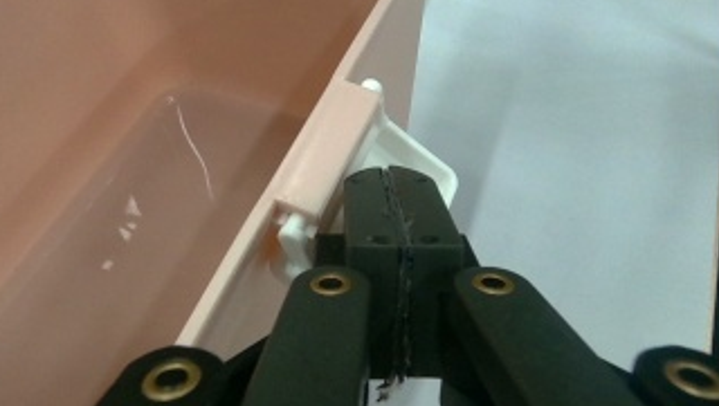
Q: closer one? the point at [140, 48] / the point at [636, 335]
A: The point at [636, 335] is in front.
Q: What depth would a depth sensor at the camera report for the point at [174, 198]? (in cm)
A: It's 23.9 centimeters away.
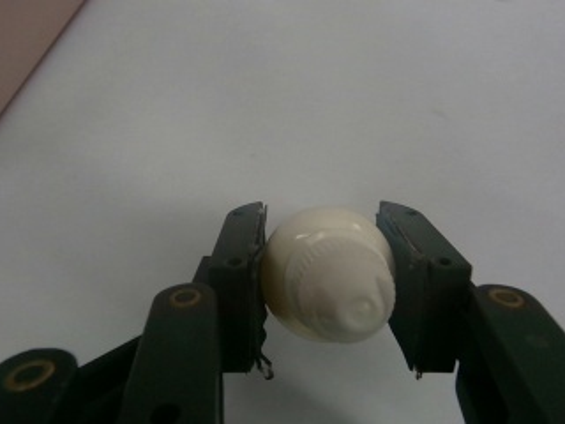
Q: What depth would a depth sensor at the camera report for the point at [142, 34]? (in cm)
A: It's 15.3 centimeters away.
